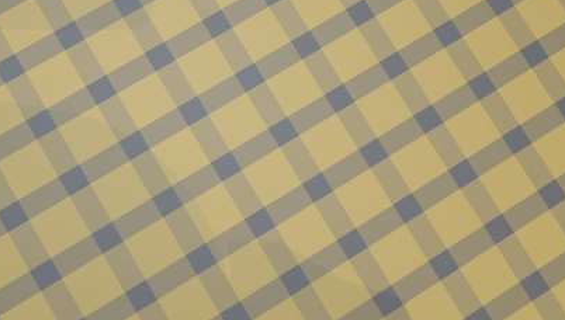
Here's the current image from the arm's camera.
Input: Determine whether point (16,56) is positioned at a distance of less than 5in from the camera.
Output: no
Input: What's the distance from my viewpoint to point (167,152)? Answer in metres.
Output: Roughly 0.157m from the viewpoint.
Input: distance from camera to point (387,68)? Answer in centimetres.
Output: About 15.3cm.
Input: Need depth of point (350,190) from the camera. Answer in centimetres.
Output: Around 15.1cm.
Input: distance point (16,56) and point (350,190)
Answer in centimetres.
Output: 8.3cm
